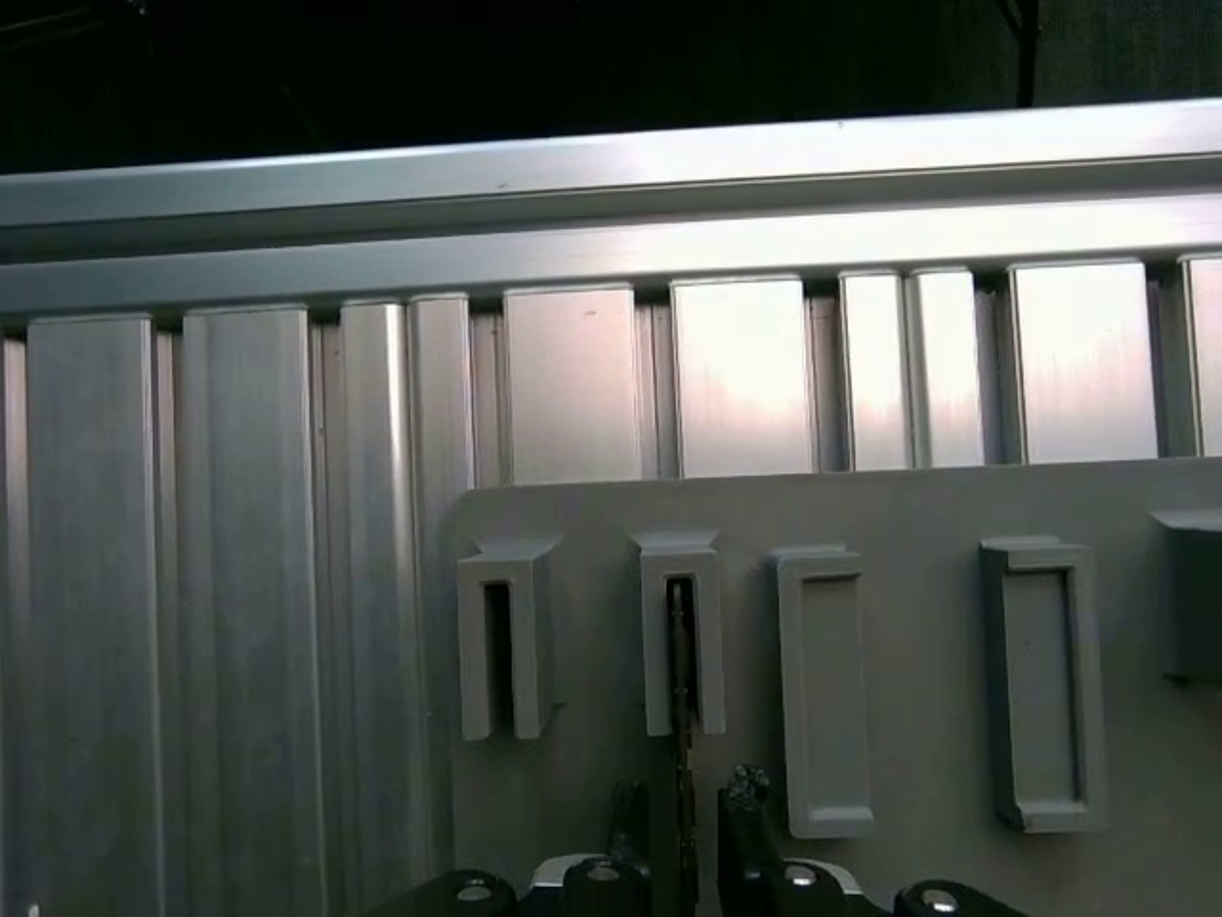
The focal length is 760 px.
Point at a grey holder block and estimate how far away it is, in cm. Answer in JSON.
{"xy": [1041, 616], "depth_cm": 16.1}
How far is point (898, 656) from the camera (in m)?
0.170
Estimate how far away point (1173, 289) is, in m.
0.178
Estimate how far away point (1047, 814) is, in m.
0.157
